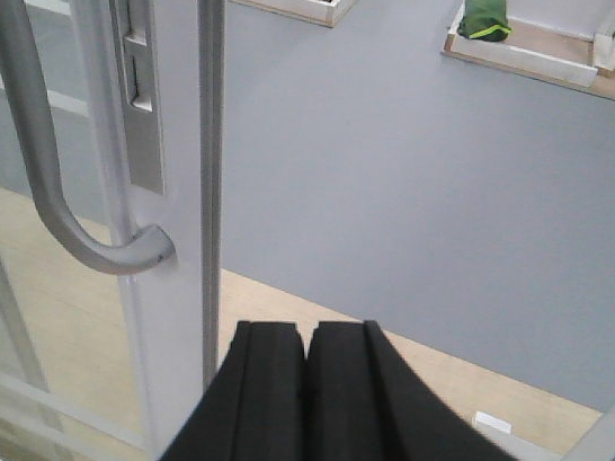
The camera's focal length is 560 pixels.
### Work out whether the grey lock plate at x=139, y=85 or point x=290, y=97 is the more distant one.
point x=290, y=97

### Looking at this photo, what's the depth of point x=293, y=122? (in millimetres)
1934

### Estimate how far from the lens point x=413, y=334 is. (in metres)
1.339

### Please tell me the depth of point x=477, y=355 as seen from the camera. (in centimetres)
131.4

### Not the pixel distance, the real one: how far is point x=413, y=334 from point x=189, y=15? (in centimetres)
116.7

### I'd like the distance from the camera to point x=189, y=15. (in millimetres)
268

